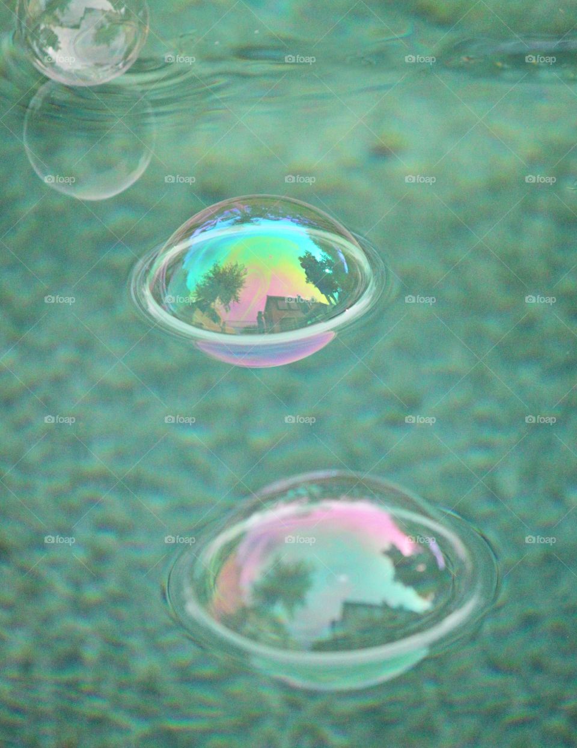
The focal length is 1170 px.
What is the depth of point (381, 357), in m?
0.178
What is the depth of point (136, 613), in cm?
17.6
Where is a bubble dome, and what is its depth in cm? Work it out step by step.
Pixel: (333, 581)
Edge pixels: (167, 590), (494, 572)
Size in the image = √((494 − 167)² + (590 − 572)²) = 327 px
True size ≈ 4.5 cm
Distance from the camera = focal length × true size ÷ size in the image = 1170 × 4.5 ÷ 327 = 16.1 cm
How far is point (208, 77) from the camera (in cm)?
17.8
